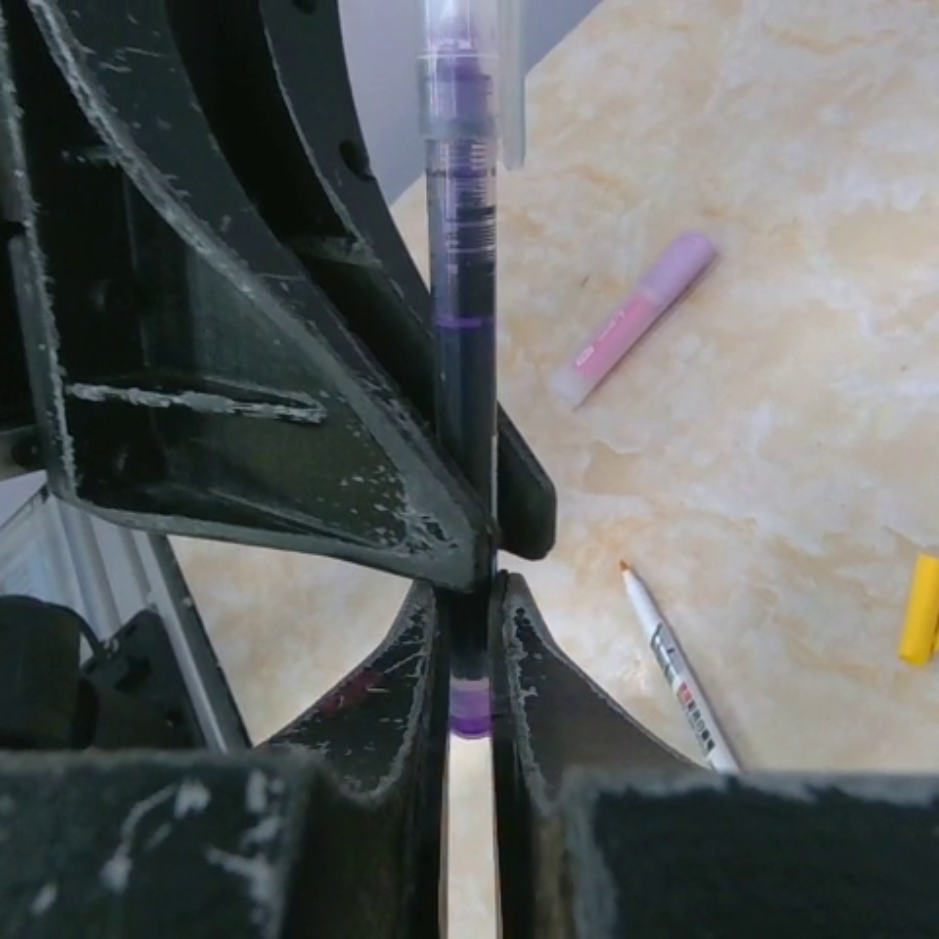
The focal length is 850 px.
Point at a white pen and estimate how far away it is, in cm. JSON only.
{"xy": [664, 646], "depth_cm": 36.5}
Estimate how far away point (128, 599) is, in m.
0.57
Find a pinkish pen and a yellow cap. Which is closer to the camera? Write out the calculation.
Pinkish pen: pixel (675, 272), depth ≈ 45.4 cm
Yellow cap: pixel (936, 578), depth ≈ 32.4 cm
Comparison: 32.4 < 45.4
Closer to the camera: yellow cap
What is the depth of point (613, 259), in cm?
50.4
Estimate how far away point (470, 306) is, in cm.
12.3
